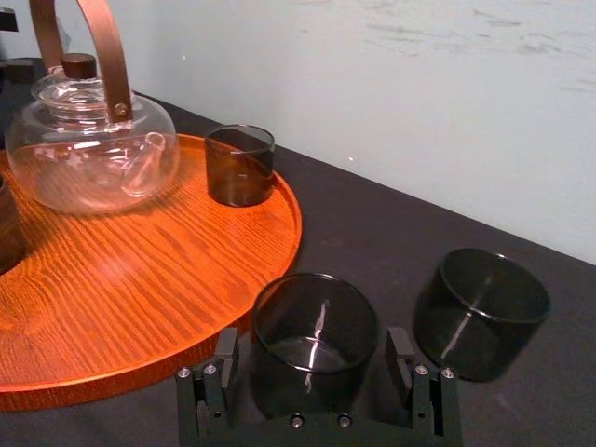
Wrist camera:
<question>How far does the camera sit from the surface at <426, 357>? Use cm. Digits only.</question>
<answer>24.5</answer>
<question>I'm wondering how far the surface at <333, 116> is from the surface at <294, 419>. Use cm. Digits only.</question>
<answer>39.0</answer>
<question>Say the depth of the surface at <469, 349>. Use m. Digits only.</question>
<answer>0.219</answer>
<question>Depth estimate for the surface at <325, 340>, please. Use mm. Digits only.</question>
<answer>240</answer>
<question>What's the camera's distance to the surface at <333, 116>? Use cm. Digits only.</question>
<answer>45.4</answer>
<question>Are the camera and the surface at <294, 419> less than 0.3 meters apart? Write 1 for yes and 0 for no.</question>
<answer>1</answer>
